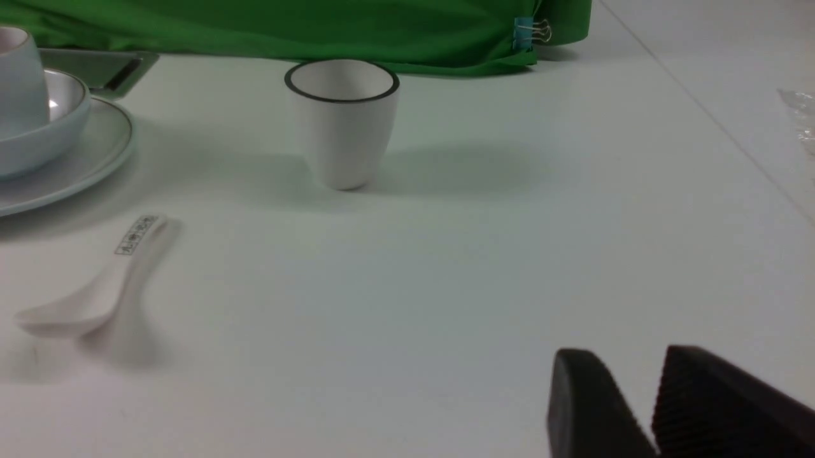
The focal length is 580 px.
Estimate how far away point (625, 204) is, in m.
0.439
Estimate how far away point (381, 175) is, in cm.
44.7
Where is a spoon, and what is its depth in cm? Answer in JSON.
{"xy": [69, 317], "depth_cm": 30.2}
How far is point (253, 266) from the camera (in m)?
0.353
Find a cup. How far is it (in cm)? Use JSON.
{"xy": [338, 138], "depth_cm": 38.5}
